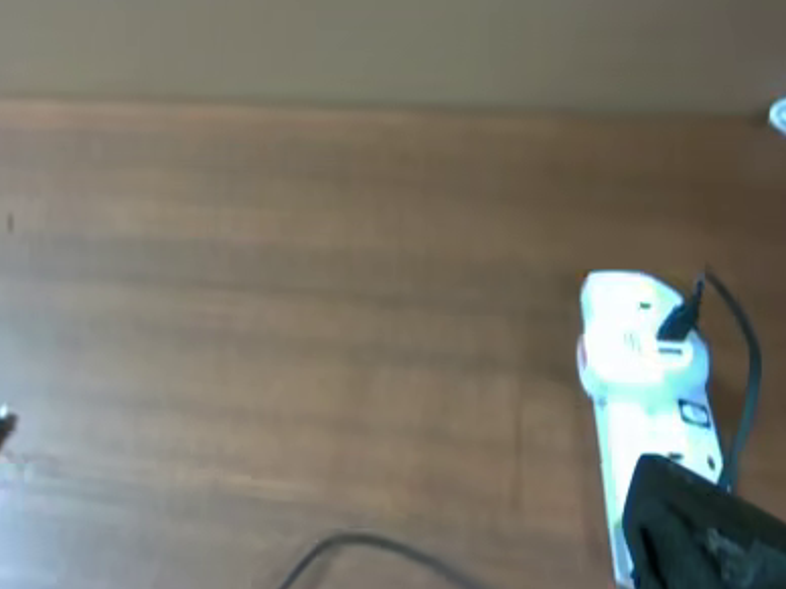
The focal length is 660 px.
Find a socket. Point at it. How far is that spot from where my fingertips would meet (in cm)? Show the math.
Where the fingertips would meet: pixel (307, 484), depth ≈ 9.5 cm
Socket: pixel (649, 411), depth ≈ 39.7 cm
Forward = object depth - fingertip depth = 39.7 - 9.5 = 30.2 cm
Right of the fingertips ≈ 20.7 cm
Down from the fingertips ≈ 6.8 cm
Distance = sqrt(forward^2 + right^2 + down^2) = sqrt(30.2^2 + 20.7^2 + 6.8^2) = 37.2 cm
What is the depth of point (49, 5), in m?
0.61
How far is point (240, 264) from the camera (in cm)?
52.7
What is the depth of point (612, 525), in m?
0.37
